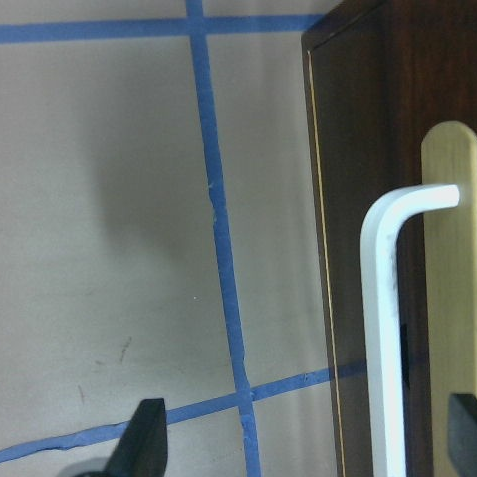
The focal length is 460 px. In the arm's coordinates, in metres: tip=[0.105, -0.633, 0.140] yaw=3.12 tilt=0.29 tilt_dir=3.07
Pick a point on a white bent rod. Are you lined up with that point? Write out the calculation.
White bent rod: pixel (399, 204)
Where the gripper would land: (223, 301)
Gap right in the picture ≈ 0.031 m
Gap up in the picture ≈ 0.070 m
Picture right, in the arm's axes = (cos(yaw), sin(yaw)) = (cos(3.12), sin(3.12)) = (-1.000, 0.022)
Picture up, in the arm's axes = (-sin(yaw), cos(yaw)) = (-0.022, -1.000)
Move = gap right × picture right + gap up × picture up = 0.031 × (-1.000, 0.022) + 0.070 × (-0.022, -1.000) = (-0.033, -0.069) m
Target = tip + move = (0.105, -0.633) + (-0.033, -0.069) = (0.072, -0.702) m
Distance to move = √((-0.033)² + (-0.069)²) = 0.076 m
Lined up (within 0.02 m)? 0.076 ≥ 0.02, so no
